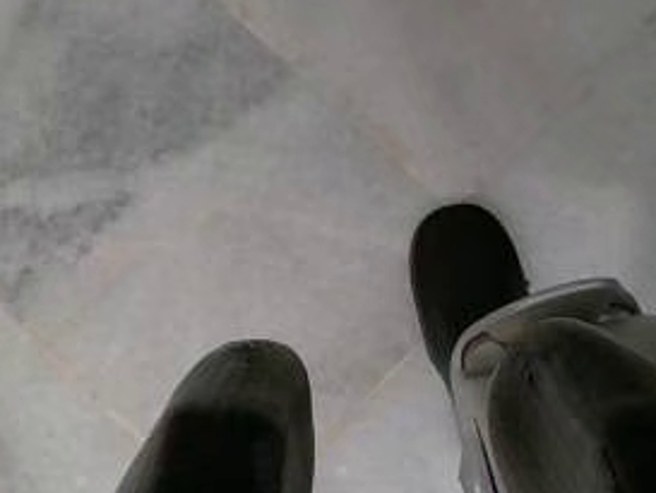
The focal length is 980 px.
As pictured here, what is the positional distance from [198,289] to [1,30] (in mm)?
219

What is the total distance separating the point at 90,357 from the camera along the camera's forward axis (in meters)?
0.665

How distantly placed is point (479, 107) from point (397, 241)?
0.336 feet

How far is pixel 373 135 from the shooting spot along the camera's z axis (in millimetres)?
647

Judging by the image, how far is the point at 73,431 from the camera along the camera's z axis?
668 mm

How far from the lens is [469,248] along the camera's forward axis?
2.064ft

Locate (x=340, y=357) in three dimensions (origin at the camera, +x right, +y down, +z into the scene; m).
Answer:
(0.008, 0.074, 0.652)

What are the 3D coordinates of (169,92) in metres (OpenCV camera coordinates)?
(-0.105, -0.102, 0.656)

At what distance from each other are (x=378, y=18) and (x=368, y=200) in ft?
0.390

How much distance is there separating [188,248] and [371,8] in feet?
0.652

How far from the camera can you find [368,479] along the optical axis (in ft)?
2.142

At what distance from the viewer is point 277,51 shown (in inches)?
25.59

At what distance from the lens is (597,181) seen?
2.091ft

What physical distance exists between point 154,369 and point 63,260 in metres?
0.096

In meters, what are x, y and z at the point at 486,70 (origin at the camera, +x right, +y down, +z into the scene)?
(0.103, -0.114, 0.640)

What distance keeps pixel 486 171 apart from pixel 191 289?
0.212m

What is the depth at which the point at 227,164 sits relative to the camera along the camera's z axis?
654 mm

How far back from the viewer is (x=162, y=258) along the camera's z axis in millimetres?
659
